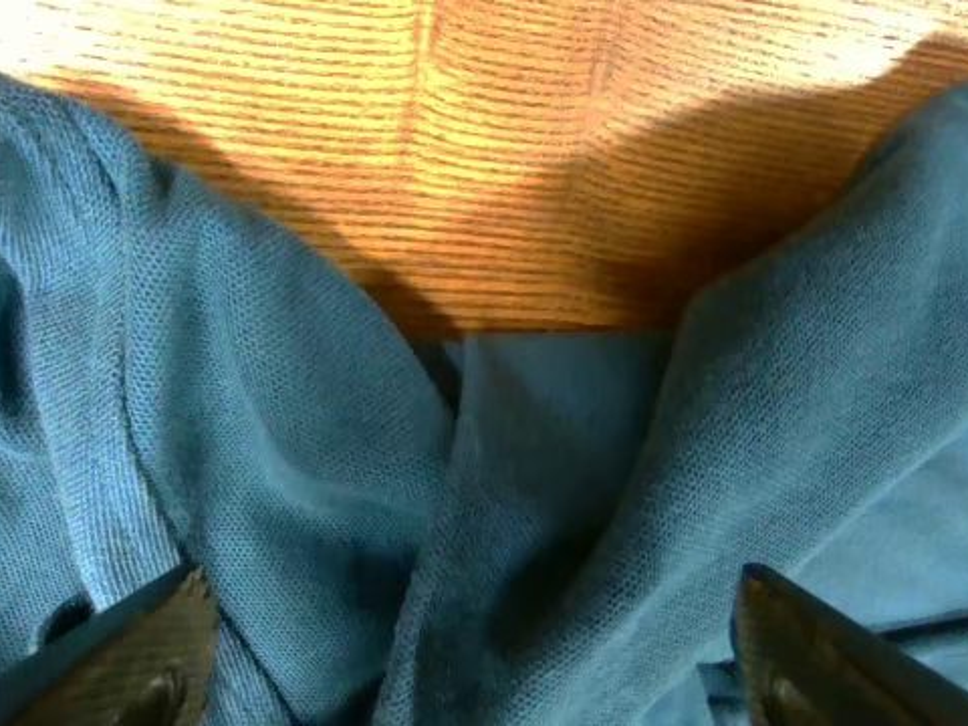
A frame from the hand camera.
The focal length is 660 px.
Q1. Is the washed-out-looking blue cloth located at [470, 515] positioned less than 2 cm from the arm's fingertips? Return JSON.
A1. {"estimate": false}

